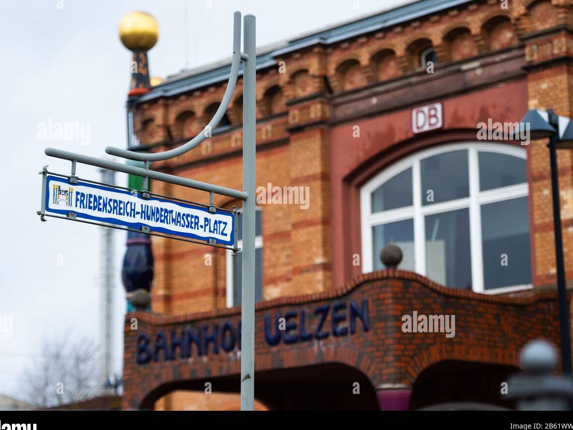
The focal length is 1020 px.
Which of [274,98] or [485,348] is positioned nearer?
[485,348]

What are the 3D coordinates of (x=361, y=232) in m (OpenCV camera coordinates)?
(1.60, 0.38, 21.83)

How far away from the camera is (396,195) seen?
21.4 m

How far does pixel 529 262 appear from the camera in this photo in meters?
19.0

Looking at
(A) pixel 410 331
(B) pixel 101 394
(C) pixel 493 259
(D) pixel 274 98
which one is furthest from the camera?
(B) pixel 101 394

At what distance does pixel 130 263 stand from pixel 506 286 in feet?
30.3

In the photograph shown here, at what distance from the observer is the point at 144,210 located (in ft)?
31.4

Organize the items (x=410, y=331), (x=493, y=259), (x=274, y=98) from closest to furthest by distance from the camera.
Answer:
1. (x=410, y=331)
2. (x=493, y=259)
3. (x=274, y=98)

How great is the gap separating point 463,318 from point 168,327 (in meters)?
5.89

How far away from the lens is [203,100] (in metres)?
24.7

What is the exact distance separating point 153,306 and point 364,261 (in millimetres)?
5920

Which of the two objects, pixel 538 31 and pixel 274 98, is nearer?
pixel 538 31

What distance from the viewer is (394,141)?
21.2 m

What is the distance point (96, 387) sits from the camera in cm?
5605

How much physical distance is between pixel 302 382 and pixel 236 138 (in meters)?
6.23

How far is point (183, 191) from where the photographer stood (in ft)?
82.5

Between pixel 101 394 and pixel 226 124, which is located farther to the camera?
pixel 101 394

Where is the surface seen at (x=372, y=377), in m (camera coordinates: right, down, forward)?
(1.38, 2.60, 16.28)

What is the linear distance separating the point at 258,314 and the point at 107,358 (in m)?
50.3

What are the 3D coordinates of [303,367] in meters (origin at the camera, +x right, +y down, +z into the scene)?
(0.29, 2.68, 17.87)

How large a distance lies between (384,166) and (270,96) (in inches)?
143

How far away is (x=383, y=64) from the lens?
2183 cm

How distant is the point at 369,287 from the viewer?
16.6m
